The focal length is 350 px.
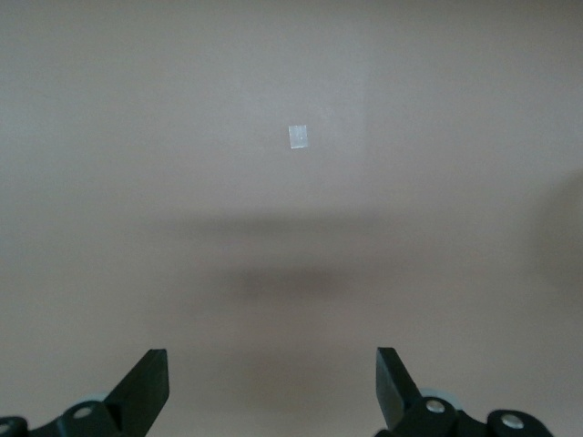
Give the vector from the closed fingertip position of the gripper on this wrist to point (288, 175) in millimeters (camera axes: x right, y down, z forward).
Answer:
(2, -128, 327)

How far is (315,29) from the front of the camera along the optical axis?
1.488 feet

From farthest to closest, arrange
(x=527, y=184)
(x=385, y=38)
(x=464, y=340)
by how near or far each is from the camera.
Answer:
(x=464, y=340) > (x=527, y=184) > (x=385, y=38)

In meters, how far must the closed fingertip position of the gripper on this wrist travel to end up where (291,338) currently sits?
0.39

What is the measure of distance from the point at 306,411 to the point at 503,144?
49.7cm

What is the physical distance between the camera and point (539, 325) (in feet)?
1.76

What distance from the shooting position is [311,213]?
1.648 feet

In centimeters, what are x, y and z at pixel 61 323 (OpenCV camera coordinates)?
(-35.6, 15.5, 53.5)

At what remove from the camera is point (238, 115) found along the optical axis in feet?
1.56

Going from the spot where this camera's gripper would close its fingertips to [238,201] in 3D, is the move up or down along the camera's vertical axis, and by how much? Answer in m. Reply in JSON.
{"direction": "up", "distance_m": 0.092}

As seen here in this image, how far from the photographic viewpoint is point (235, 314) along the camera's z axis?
533 millimetres

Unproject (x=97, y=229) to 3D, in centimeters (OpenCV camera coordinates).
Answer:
(-28.4, 1.1, 50.7)

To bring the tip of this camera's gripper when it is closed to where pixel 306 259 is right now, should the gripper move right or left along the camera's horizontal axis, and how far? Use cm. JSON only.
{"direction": "right", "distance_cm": 2.8}

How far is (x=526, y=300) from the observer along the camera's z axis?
529mm

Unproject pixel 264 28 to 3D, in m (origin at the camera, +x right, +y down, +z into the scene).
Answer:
(-0.038, -0.250, 0.453)

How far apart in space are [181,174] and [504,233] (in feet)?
1.54

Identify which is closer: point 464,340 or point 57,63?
point 57,63

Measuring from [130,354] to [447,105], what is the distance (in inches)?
23.30

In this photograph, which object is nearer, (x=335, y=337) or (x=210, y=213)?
(x=210, y=213)

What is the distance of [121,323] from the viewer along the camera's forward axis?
53.6cm

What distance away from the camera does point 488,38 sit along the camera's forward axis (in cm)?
45.6

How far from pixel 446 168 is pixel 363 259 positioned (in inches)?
6.80

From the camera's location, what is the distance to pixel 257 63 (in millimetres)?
462

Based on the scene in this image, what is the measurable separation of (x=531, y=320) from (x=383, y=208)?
0.29 meters

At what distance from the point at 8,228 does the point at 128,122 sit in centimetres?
23.9

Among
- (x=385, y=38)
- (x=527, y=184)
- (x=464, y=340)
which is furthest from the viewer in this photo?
(x=464, y=340)
